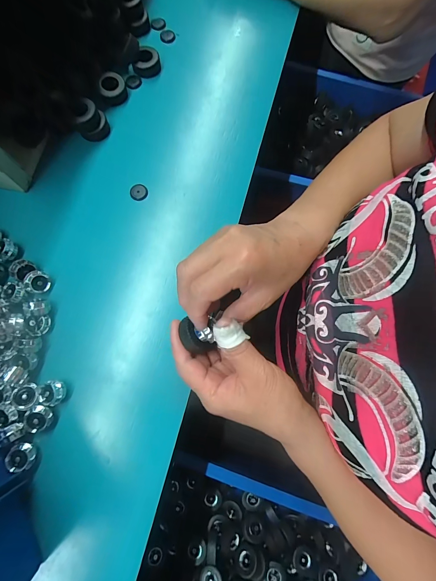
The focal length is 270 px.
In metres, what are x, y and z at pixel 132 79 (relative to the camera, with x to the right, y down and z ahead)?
(-0.123, -0.302, 0.391)

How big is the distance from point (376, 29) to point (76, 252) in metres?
0.519

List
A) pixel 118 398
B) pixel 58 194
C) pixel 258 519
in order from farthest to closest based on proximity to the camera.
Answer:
pixel 258 519, pixel 58 194, pixel 118 398

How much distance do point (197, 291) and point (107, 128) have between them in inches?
11.99

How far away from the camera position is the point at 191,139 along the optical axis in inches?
14.34

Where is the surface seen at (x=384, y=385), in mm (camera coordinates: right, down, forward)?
(112, 64, 184)

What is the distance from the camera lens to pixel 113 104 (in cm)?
38.1

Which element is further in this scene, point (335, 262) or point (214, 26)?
point (214, 26)

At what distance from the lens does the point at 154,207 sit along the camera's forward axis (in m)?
0.342

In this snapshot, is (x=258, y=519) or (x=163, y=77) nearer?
(x=163, y=77)

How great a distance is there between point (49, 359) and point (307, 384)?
10.82 inches

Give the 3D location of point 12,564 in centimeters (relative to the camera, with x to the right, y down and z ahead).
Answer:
(-16.9, 22.5, 22.4)

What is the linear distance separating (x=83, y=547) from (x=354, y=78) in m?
0.948

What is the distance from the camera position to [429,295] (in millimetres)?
169

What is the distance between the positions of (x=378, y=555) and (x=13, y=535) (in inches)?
12.27

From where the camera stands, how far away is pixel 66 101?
0.368m

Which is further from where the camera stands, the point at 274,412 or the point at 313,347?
the point at 313,347

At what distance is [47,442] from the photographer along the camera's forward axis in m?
0.280

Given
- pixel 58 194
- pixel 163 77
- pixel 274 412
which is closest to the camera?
pixel 274 412

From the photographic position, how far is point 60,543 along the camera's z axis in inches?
10.65

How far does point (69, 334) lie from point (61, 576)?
8.92 inches

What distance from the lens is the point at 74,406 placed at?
0.288 m

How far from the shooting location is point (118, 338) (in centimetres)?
30.3
